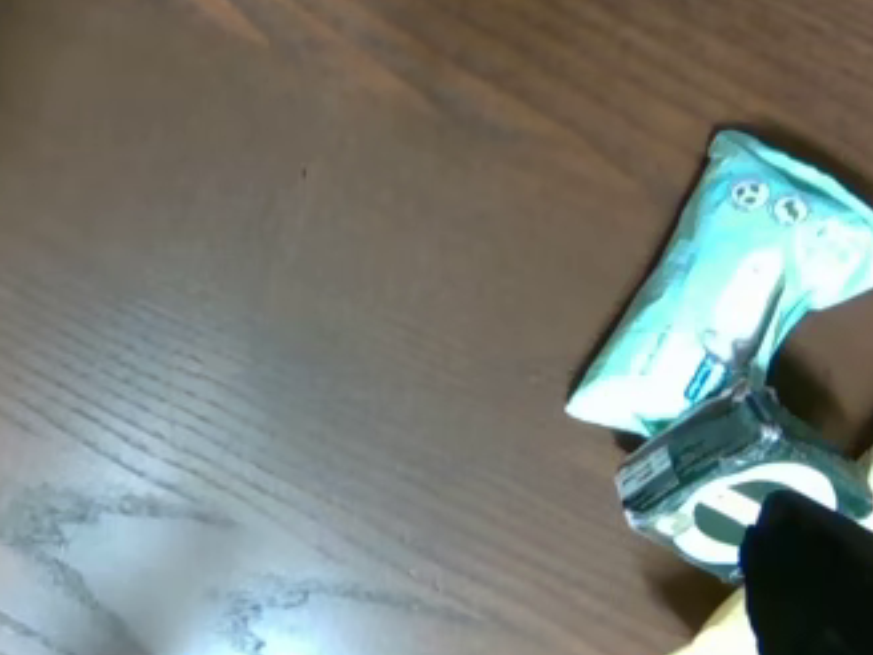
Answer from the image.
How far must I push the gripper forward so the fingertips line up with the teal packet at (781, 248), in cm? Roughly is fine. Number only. 21
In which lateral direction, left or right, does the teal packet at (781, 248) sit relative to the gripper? right
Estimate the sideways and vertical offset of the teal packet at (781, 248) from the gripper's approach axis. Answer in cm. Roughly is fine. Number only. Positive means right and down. [17, 7]
